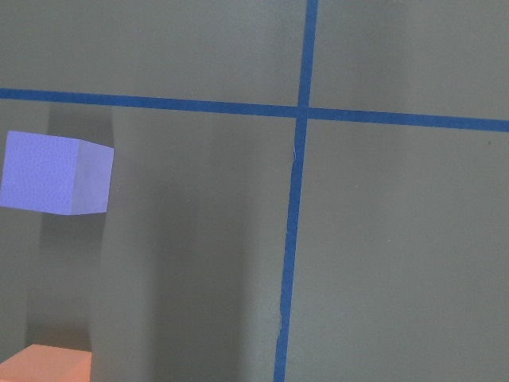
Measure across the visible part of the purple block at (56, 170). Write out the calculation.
Physical span ≈ 5.9 cm
Edges: (51, 212), (61, 137)
Span in the image = √((61 - 51)² + (212 - 137)²) = 76 px
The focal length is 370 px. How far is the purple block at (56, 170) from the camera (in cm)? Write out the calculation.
Depth = focal length × physical span / span in the image = 370 × 5.9 / 76 = 28.7 cm
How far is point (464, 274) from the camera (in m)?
0.320
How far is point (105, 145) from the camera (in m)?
0.347
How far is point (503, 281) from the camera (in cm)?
31.7
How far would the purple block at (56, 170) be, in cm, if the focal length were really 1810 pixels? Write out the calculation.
Depth = focal length × physical span / span in the image = 1810 × 5.9 / 76 = 140.5 cm
